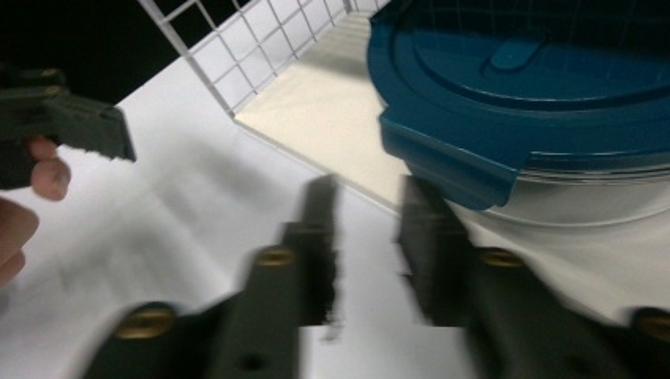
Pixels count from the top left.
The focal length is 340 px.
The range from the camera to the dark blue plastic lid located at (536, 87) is 0.102 m.
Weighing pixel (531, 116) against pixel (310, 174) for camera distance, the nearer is pixel (531, 116).
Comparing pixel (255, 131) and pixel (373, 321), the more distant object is pixel (255, 131).
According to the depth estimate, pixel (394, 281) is 0.169 m from the camera.
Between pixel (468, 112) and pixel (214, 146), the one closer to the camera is pixel (468, 112).
